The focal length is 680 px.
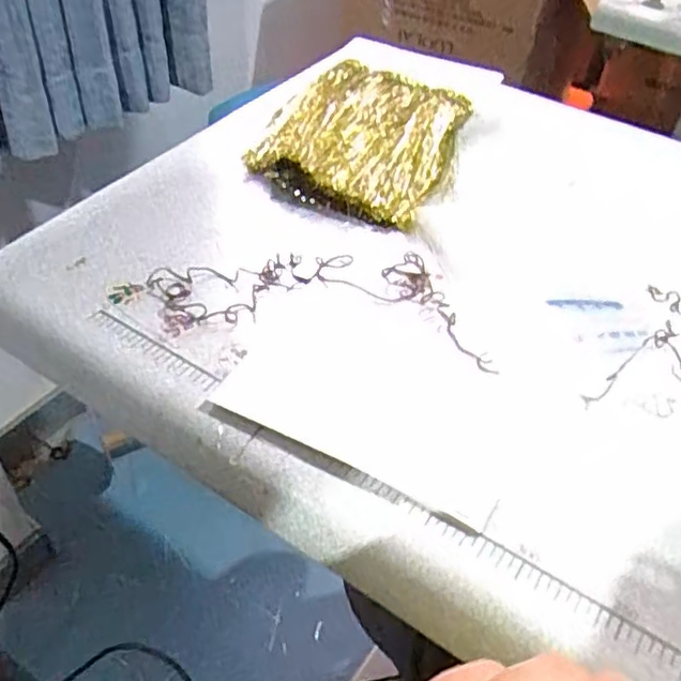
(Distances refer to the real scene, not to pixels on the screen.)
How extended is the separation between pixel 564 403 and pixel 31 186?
2.533ft

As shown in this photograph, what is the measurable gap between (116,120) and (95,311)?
0.537m

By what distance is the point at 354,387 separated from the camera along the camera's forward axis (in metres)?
0.410

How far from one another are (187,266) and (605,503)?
313 millimetres

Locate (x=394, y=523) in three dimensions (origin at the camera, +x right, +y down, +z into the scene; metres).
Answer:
(0.028, 0.095, 0.353)

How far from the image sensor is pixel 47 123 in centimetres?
85.0

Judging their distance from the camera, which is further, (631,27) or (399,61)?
(631,27)

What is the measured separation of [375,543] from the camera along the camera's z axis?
349 mm

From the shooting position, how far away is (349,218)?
527 mm

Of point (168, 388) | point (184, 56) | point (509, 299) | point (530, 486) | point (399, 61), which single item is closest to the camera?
point (530, 486)

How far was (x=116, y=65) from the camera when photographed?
0.875m

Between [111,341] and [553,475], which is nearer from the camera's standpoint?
[553,475]

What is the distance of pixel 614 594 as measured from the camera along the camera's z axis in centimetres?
33.0

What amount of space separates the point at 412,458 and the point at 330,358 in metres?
0.087

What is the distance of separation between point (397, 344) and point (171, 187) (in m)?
0.254

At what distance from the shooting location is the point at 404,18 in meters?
1.197

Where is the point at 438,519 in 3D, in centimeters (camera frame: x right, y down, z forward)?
(5.1, 9.4, 35.3)

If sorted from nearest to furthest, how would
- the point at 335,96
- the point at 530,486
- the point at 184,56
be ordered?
the point at 530,486
the point at 335,96
the point at 184,56

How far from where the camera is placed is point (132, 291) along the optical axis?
1.540 feet

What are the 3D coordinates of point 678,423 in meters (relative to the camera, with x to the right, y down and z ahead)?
(0.202, 0.050, 0.404)

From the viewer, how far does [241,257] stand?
49.7cm

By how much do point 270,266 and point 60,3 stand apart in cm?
52.1
